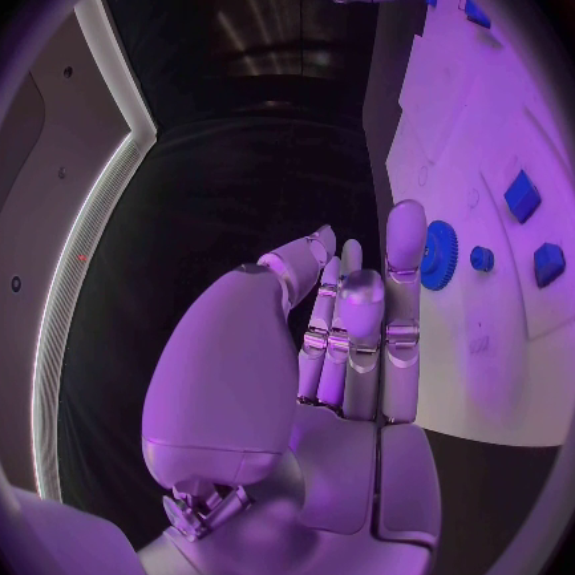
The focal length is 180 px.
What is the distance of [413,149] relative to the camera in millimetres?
205

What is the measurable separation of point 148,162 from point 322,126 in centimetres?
128.4

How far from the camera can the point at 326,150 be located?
86.6cm

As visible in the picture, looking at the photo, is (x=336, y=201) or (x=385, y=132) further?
(x=336, y=201)

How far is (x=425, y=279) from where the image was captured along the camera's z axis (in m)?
0.170

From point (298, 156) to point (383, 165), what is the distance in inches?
26.10

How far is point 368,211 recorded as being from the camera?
29.63 inches

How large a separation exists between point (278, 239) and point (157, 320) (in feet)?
1.982

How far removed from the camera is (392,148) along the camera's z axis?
0.276 meters

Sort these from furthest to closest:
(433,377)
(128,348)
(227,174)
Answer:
(227,174) > (128,348) > (433,377)

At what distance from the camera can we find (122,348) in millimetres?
644

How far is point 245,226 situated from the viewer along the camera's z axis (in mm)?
765

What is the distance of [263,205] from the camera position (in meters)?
0.791

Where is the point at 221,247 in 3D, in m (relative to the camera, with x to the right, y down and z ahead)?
(-0.284, -0.139, 0.745)

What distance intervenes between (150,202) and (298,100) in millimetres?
1043

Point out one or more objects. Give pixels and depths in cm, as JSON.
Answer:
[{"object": "blue gear", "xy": [437, 254], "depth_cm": 14.8}]

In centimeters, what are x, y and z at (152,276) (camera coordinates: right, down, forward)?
(-65.8, -4.9, 73.7)

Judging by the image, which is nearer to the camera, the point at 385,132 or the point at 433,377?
the point at 433,377
